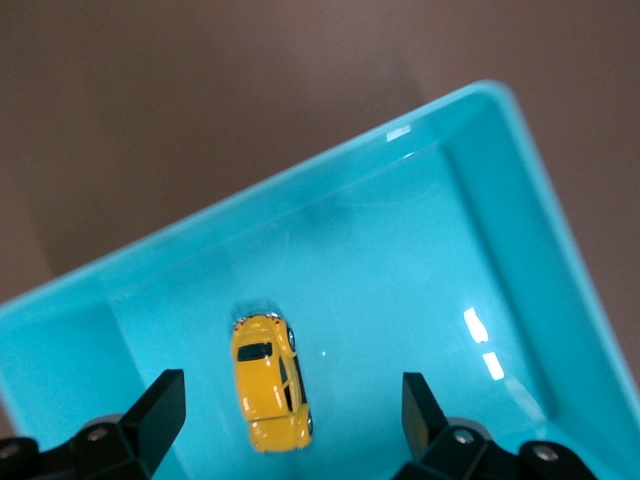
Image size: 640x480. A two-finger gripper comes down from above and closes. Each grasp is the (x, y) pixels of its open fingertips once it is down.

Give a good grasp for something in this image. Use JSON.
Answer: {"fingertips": [[219, 383], [326, 368]]}

